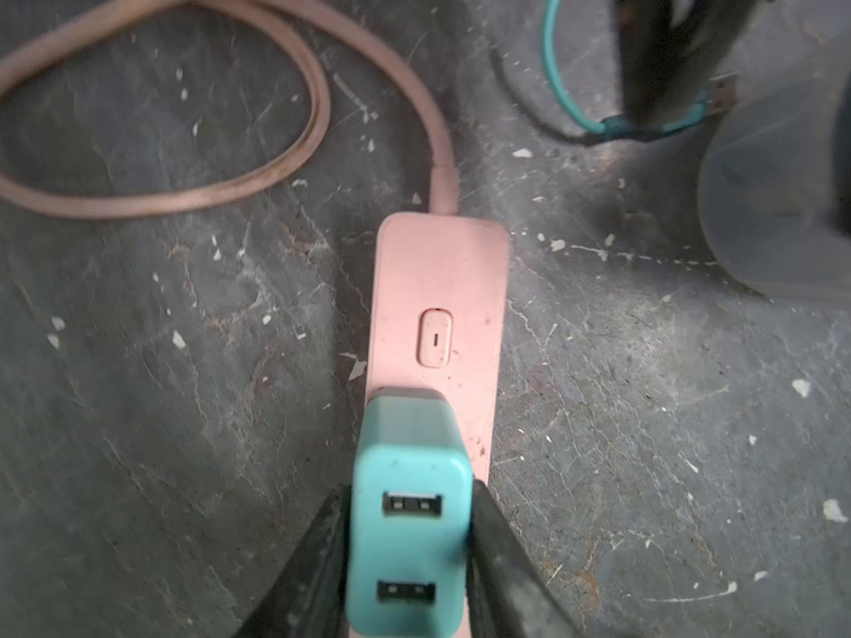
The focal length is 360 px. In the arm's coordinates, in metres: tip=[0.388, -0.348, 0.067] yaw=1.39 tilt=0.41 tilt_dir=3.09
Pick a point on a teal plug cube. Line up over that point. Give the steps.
Teal plug cube: pixel (409, 530)
Going straight down, the gripper lands at: (406, 506)
Offset right in the picture ≈ 0.002 m
Offset up in the picture ≈ 0.007 m (as if seen from straight overhead; perspective puts the point's pixel below the landing spot)
Picture right, in the arm's axes = (cos(yaw), sin(yaw)) = (cos(1.39), sin(1.39)) = (0.180, 0.984)
Picture up, in the arm's axes = (-sin(yaw), cos(yaw)) = (-0.984, 0.180)
Move = offset right * picture right + offset up * picture up = 0.002 * (0.180, 0.984) + 0.007 * (-0.984, 0.180) = (-0.007, 0.003) m
Target = tip + move = (0.388, -0.348) + (-0.007, 0.003) = (0.381, -0.345) m
Distance to move = sqrt((-0.007)^2 + 0.003^2) = 0.008 m
Lined up before the move (within 0.02 m)? 0.008 < 0.02, so yes
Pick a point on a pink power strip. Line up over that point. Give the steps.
Pink power strip: pixel (441, 277)
Going straight down, the gripper lands at: (406, 506)
Offset right in the picture ≈ 0.010 m
Offset up in the picture ≈ 0.057 m
Picture right, in the arm's axes = (cos(yaw), sin(yaw)) = (cos(1.39), sin(1.39)) = (0.180, 0.984)
Picture up, in the arm's axes = (-sin(yaw), cos(yaw)) = (-0.984, 0.180)
Move = offset right * picture right + offset up * picture up = 0.010 * (0.180, 0.984) + 0.057 * (-0.984, 0.180) = (-0.054, 0.020) m
Target = tip + move = (0.388, -0.348) + (-0.054, 0.020) = (0.334, -0.328) m
Distance to move = sqrt((-0.054)^2 + 0.020^2) = 0.058 m
Lined up before the move (within 0.02 m)? 0.058 >= 0.02, so no
